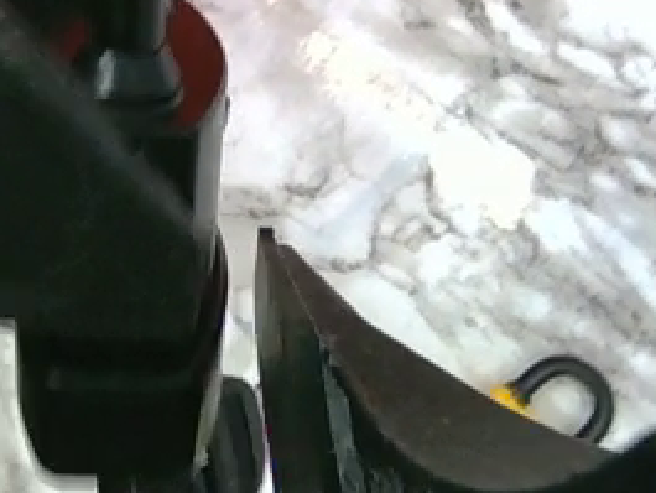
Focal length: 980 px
the depth at point (258, 3), in metres? Return JSON.

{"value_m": 0.419}

Taking depth into account, what's the distance between point (352, 216) and point (414, 449), in metres? Return JSON.

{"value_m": 0.327}

So how far away from us is point (137, 169) in this picture, in metres? Return JSON.

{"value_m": 0.095}

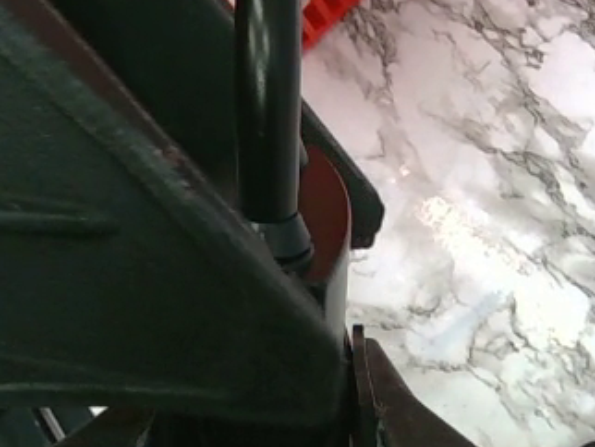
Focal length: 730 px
the depth at point (191, 268), in metres? Return JSON.

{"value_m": 0.087}

Taking depth into account, what's the distance between point (363, 181) and point (396, 120), in metres? Return JSON.

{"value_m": 0.302}

So how far away from us is point (274, 102) in this picture, in metres? Return JSON.

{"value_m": 0.092}

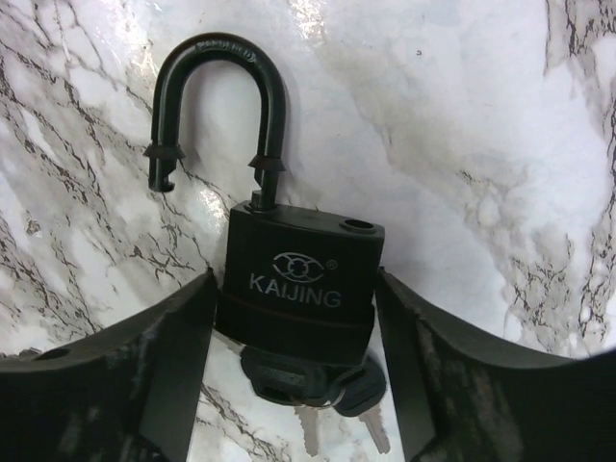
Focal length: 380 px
the depth at point (234, 445), in metres? Return JSON.

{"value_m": 0.190}

Taking depth into account, what's the distance between point (105, 170) and point (316, 62), in metres? Return JSON.

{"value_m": 0.088}

So how far away from us is point (331, 241) in this picture, in metres? Return JSON.

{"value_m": 0.120}

